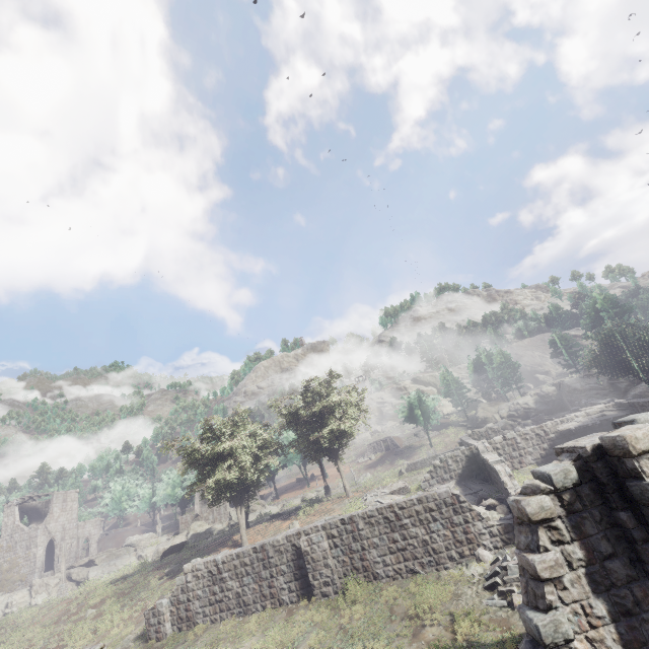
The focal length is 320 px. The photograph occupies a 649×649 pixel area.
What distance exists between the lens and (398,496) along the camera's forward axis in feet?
80.0

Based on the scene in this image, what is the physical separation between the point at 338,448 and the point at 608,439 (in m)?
25.0

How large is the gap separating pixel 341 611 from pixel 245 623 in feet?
18.1

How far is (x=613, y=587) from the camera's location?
6.75m

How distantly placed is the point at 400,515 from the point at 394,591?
288 cm

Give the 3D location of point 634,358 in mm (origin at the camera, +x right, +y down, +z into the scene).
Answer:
(24300, 2665, 25453)

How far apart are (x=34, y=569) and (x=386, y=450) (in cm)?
5267

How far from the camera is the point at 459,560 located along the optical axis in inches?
565

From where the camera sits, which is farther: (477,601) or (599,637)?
(477,601)

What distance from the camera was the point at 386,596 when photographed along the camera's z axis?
13828 millimetres

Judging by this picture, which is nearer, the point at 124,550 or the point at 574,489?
the point at 574,489

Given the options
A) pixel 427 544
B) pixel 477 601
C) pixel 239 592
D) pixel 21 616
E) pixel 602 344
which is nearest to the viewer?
pixel 477 601

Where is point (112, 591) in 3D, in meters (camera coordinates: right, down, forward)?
(-17.15, 21.58, 26.20)

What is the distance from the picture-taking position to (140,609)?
2117 centimetres

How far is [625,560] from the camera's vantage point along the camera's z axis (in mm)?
6922

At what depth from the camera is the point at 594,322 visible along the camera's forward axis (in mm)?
53375

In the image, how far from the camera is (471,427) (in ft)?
181

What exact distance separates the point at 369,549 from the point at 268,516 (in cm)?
2658

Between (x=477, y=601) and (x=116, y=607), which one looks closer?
(x=477, y=601)

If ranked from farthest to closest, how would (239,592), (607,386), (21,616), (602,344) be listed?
1. (607,386)
2. (21,616)
3. (602,344)
4. (239,592)

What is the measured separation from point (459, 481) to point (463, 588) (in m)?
11.2

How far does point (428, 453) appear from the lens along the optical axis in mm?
39625

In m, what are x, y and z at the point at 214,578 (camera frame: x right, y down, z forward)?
(-5.82, 13.43, 17.16)
